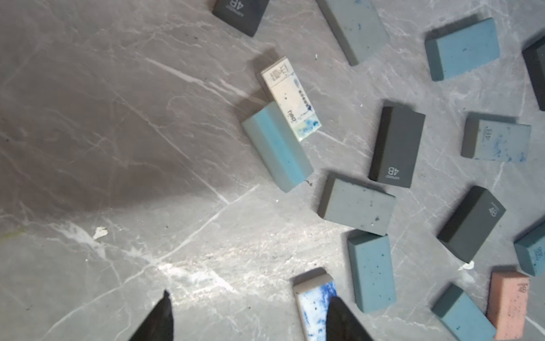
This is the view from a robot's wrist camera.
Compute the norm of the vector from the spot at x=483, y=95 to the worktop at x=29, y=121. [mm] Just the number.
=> 277
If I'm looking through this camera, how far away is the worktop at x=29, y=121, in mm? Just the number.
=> 134
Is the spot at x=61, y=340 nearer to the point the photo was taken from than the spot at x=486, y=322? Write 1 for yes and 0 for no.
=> 1
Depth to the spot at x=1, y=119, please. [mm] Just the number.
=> 131
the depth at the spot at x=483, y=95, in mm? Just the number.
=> 206
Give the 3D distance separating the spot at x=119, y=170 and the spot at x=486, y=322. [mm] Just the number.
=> 265
